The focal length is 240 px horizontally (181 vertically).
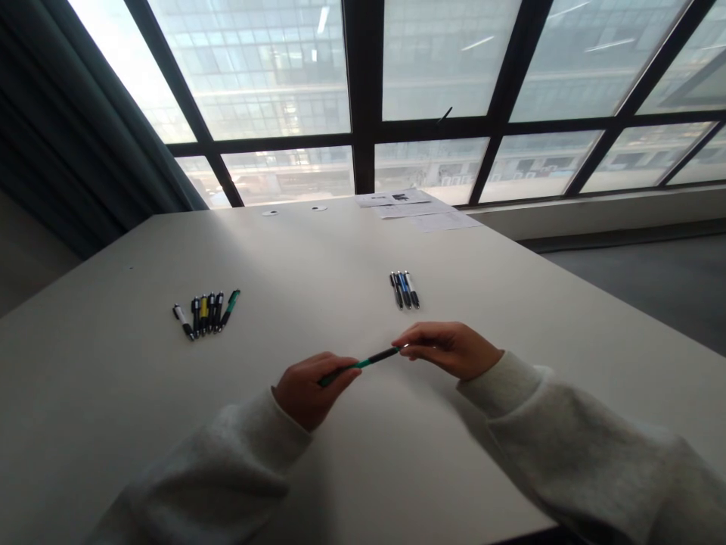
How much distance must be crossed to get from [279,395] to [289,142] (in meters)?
1.48

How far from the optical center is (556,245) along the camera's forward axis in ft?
6.00

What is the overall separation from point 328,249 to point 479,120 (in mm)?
1538

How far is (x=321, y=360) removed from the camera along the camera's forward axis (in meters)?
0.29

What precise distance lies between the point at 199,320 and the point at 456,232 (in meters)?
0.72

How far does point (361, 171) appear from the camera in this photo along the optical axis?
1.38 m

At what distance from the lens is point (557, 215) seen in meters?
1.67

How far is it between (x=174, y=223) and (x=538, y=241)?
2264mm

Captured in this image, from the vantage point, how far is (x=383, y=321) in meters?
0.42

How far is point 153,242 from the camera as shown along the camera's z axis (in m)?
0.77

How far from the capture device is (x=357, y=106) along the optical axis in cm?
115.8

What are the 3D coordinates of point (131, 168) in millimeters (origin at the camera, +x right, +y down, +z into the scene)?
(-1060, -633, 1044)

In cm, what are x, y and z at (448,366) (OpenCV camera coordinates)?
(9.7, 14.2, 27.1)

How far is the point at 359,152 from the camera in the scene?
130.1 centimetres

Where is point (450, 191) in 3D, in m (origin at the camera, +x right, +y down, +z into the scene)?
(0.632, -0.782, 1.740)

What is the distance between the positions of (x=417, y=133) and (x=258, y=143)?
0.89m

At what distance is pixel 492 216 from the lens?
1623 millimetres
